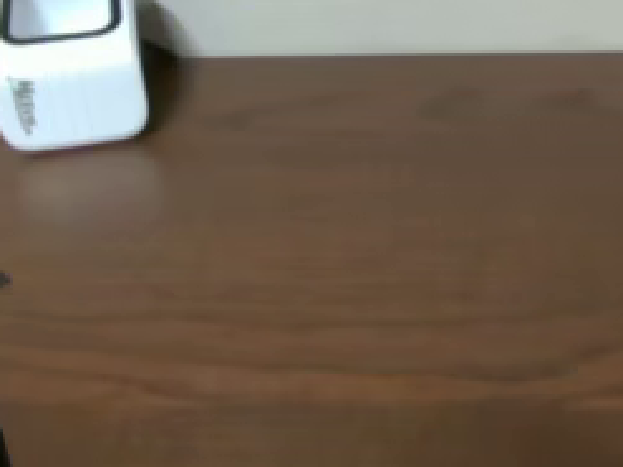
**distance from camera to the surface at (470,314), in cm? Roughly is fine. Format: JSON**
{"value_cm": 36}

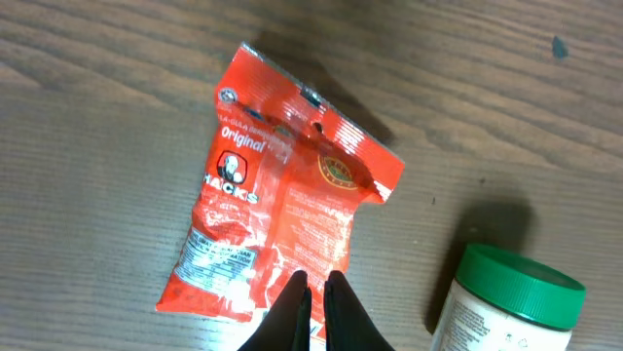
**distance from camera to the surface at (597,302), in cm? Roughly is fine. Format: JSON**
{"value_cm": 25}

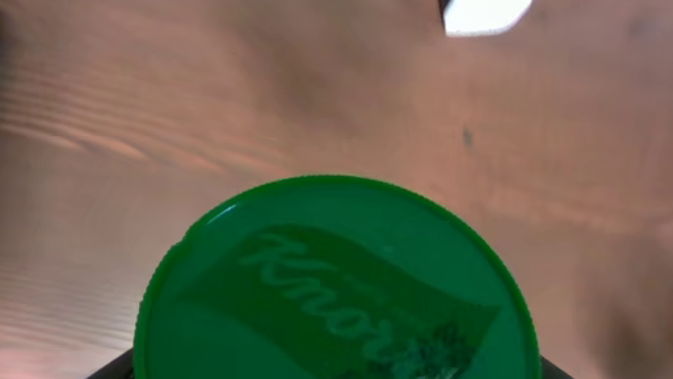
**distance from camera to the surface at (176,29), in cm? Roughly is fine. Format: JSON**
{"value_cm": 42}

